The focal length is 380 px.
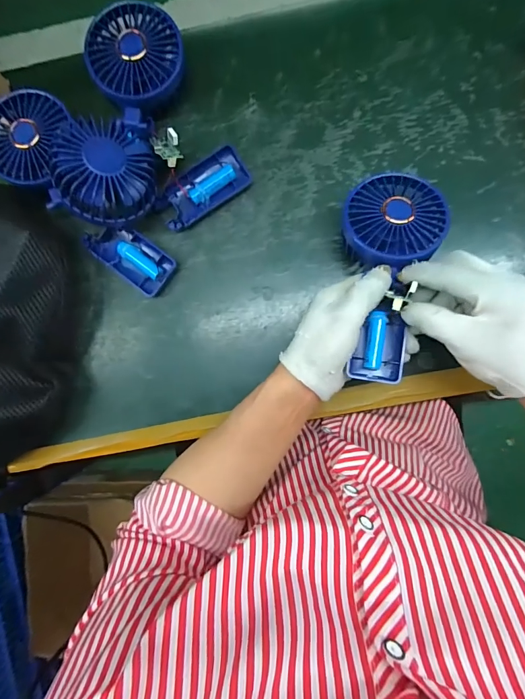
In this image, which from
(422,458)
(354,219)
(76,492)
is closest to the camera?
(354,219)

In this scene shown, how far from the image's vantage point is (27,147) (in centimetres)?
35.1

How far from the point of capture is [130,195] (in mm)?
326

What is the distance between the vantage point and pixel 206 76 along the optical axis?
1.241 ft

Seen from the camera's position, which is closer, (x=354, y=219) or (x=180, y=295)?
(x=354, y=219)

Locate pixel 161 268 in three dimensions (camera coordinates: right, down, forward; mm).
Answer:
(-101, -81, 377)

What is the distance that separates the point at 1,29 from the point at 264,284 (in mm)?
435

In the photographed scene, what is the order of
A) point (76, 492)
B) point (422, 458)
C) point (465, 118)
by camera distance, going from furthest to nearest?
point (76, 492) > point (422, 458) > point (465, 118)

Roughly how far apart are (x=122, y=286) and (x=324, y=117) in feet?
0.861

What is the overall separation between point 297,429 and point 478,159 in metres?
0.315

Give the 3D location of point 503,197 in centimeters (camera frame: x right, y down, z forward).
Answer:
(23.4, -14.8, 36.4)

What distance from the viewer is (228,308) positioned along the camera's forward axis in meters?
0.382

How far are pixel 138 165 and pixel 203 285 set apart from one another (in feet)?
0.394

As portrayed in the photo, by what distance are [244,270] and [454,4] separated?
32.1 centimetres

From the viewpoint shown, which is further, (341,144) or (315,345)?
(341,144)

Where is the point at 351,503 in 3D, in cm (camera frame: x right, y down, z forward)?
(6.6, 11.4, 27.7)

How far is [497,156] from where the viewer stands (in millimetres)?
363

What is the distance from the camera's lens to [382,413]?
0.492 m

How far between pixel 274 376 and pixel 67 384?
209 millimetres

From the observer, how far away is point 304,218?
0.378 metres

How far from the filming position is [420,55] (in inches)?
14.21

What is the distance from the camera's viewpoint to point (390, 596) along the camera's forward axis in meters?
0.227

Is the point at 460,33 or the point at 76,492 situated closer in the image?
the point at 460,33
